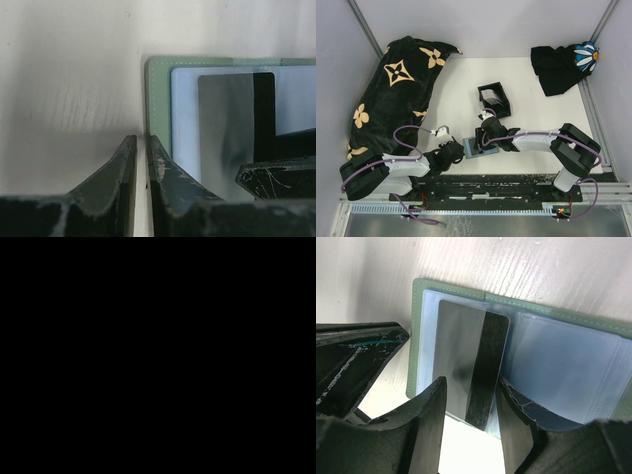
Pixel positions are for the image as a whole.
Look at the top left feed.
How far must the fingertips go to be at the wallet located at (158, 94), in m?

0.027 meters, roughly.

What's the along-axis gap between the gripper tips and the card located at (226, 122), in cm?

Around 2.2 centimeters to go.

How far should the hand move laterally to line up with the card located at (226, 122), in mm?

Best guess: 49 millimeters right.

